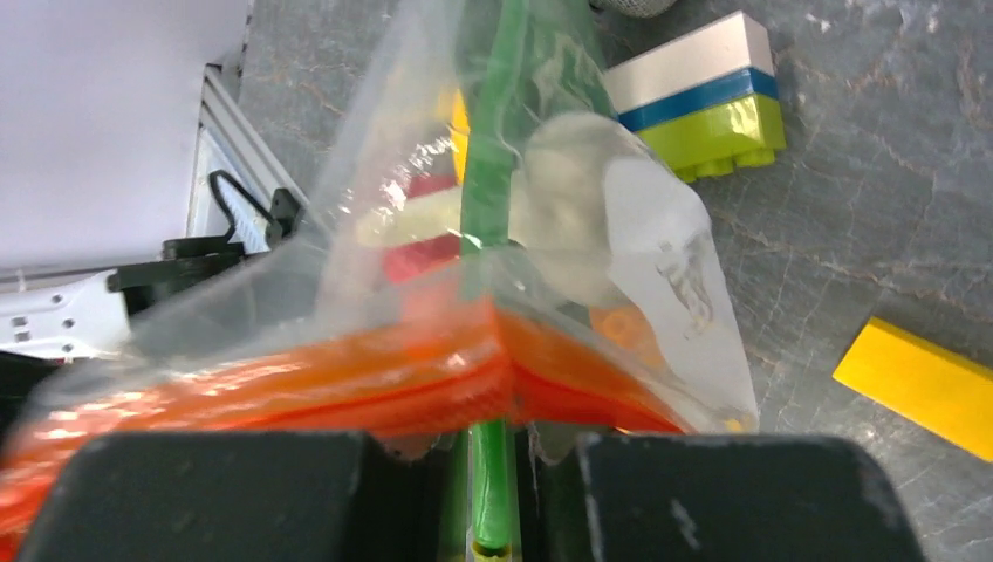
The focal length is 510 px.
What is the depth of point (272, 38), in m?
0.464
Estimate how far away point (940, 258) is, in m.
0.175
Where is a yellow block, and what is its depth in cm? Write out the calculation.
Position in the image: (924, 386)
Edge pixels: (911, 420), (948, 350)
Size in pixels = √((948 - 911)² + (420 - 350)²) = 79 px
Actual size ≈ 2.7 cm
Depth = focal length × actual size / size in pixels = 510 × 2.7 / 79 = 17.4 cm
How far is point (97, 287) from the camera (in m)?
0.340
